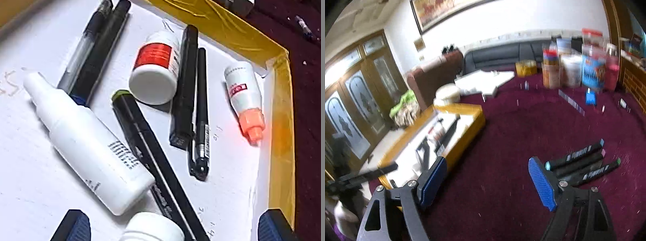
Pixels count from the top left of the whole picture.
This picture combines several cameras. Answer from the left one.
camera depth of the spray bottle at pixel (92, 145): 17.3 cm.
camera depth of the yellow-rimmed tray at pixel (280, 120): 26.6 cm.
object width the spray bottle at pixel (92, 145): 3.0 cm.
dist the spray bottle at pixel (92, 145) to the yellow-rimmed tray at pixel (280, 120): 16.1 cm.
